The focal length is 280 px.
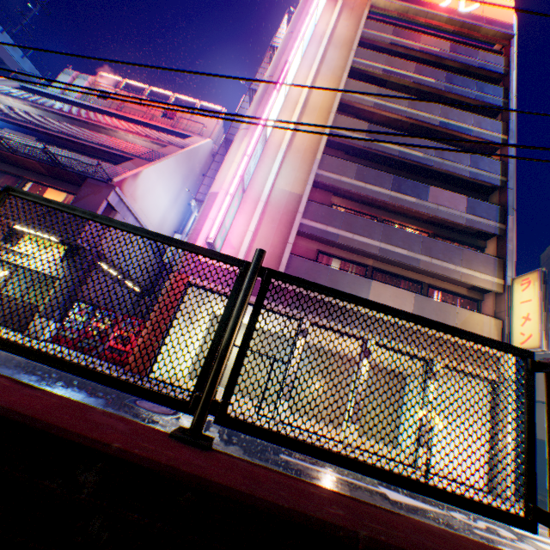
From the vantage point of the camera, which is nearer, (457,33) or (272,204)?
(272,204)

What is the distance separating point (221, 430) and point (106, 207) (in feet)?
39.5

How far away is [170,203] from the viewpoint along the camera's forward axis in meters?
18.3

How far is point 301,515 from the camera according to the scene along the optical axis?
1168mm

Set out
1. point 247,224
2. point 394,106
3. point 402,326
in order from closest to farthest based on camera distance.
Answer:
point 402,326
point 247,224
point 394,106

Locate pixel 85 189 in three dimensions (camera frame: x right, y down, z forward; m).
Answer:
(-8.72, -3.93, 12.65)

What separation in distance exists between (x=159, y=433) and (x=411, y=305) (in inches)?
504

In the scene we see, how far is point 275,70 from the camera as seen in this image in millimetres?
17156

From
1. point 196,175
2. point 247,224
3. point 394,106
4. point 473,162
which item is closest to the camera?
point 247,224

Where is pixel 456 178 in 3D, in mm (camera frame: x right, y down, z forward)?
(10570, -5622, 15992)

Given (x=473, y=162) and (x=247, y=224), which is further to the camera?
(x=473, y=162)

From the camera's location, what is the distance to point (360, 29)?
18.5 metres

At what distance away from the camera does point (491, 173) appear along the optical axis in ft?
50.1

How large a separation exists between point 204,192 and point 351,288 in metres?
10.2

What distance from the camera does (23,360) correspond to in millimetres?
7941

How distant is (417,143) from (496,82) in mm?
9987

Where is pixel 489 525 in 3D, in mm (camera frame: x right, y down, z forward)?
(5436, 6352, 6973)

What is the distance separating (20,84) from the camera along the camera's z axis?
22359mm

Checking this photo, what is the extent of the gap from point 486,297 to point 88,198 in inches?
783

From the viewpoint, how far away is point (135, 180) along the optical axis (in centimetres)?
1405

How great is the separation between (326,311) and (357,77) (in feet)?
56.1

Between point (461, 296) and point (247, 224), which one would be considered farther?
point (461, 296)

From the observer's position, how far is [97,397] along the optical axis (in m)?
6.70
